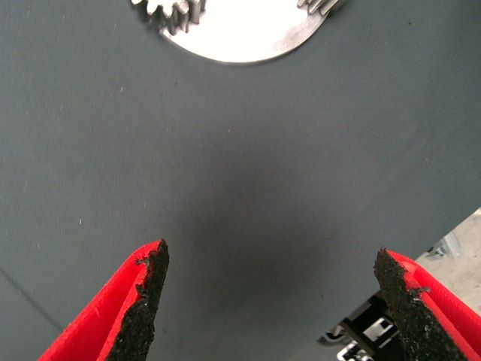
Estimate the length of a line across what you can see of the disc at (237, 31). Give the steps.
Real size ≈ 9.4 cm
Edges: (160, 31), (315, 31)
Apparent size = 315 − 160 = 155 px
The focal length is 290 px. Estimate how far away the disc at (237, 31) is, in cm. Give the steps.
Depth = focal length × real size ÷ apparent size = 290 × 9.4 ÷ 155 = 17.6 cm
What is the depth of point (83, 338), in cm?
6.3
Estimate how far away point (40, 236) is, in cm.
16.9
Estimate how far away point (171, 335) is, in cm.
19.1
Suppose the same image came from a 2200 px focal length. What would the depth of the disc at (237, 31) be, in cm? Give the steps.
Depth = focal length × real size ÷ apparent size = 2200 × 9.4 ÷ 155 = 133.4 cm
